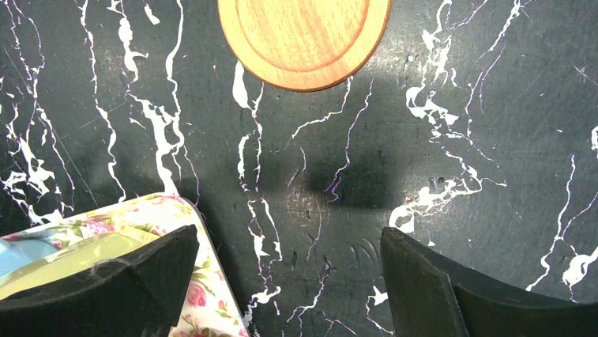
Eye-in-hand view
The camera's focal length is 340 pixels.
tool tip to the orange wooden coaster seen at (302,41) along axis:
0.095m
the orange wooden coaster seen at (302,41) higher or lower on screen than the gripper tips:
higher
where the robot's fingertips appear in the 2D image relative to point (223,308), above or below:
above
